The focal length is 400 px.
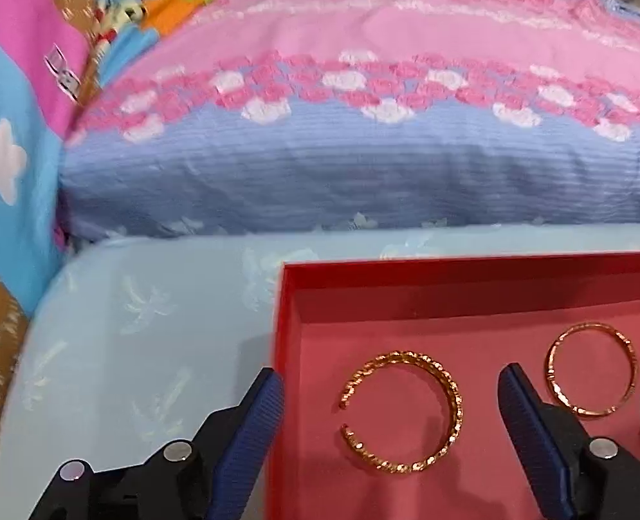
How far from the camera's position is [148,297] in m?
0.233

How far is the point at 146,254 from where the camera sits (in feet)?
0.842

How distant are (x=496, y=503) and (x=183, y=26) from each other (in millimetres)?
610

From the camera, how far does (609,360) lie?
0.169 m

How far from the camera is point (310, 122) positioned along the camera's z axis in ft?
0.884

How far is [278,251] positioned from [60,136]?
0.763 ft

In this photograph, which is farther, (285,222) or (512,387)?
(285,222)

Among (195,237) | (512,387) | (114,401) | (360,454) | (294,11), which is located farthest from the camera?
(294,11)

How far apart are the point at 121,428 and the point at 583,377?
9.66 inches

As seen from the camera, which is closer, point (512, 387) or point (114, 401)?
point (512, 387)

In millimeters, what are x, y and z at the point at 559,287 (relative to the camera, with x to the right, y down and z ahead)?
(123, 14, 177)

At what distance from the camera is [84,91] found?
0.324m

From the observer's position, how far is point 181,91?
0.323 m

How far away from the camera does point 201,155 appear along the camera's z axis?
26.9 centimetres

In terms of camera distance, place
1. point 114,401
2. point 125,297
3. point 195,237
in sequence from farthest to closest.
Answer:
point 195,237, point 125,297, point 114,401

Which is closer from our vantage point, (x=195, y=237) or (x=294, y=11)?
(x=195, y=237)

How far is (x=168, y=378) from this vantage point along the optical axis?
0.196m

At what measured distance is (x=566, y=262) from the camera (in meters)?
0.164

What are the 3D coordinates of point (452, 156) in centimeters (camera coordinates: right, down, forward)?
(8.9, -7.2, 25.4)

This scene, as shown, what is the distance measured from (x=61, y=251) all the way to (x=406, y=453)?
31.9cm

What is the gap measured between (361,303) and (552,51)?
0.413 metres

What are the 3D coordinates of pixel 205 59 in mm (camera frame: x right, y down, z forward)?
(-128, -207, 367)

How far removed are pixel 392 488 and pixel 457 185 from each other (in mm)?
203
